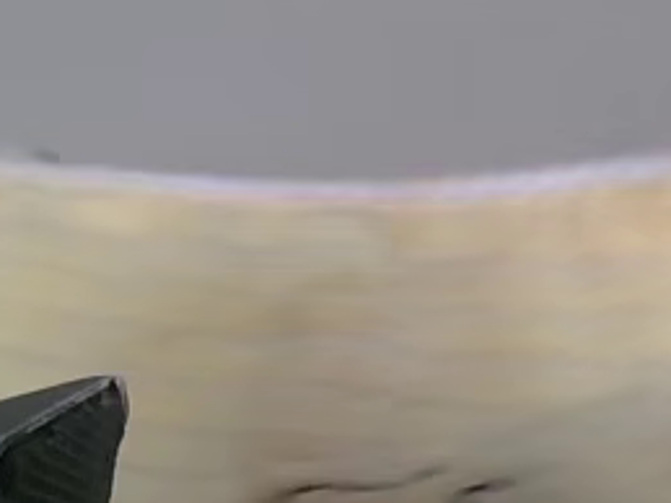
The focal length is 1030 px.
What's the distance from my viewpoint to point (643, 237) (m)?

0.207 metres

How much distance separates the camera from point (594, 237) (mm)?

212 millimetres

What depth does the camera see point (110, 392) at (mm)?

103 millimetres

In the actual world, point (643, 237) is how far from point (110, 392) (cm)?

13.6 centimetres

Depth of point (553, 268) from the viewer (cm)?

21.0 centimetres

